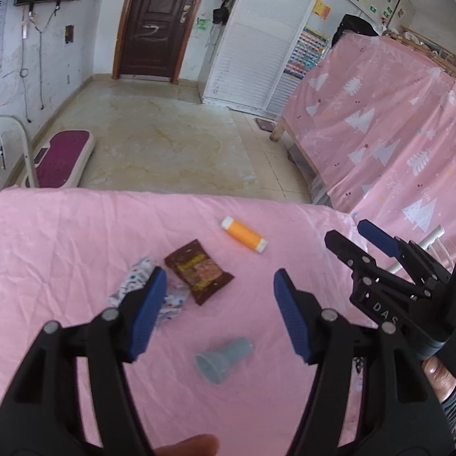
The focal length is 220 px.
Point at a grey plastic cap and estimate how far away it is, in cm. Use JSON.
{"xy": [223, 359], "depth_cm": 14.6}
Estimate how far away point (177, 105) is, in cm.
199.0
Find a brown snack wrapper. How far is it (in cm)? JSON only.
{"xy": [197, 275], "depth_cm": 19.6}
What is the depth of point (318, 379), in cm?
4.7
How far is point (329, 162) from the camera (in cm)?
139.2
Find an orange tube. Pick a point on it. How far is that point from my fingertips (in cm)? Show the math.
Where the fingertips would meet: pixel (219, 278), depth ≈ 13.1 cm
Orange tube: pixel (243, 234), depth ≈ 24.4 cm
Ahead = object depth − fingertip depth = 24.4 − 13.1 = 11.3 cm
Right of the fingertips ≈ 2.8 cm
Down from the fingertips ≈ -2.1 cm
Total distance = √(ahead² + right² + down²) = √(11.3² + 2.8² + (-2.1)²) = 11.8 cm
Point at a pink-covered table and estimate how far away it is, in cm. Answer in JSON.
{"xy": [40, 239], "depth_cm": 17.2}
